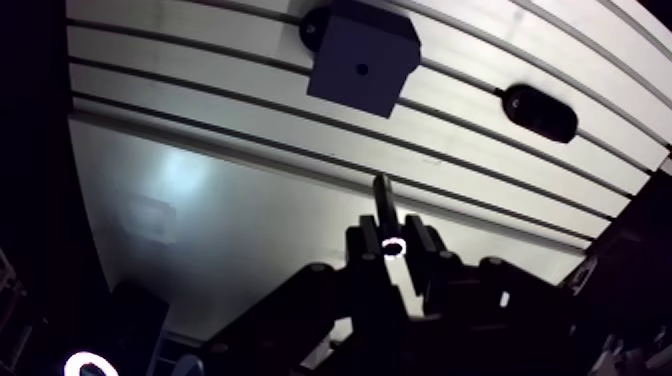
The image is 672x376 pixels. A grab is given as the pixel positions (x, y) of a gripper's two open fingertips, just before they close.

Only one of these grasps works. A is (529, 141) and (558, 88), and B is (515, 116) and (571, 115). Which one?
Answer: A

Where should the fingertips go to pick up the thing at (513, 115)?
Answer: [[531, 135], [554, 93]]

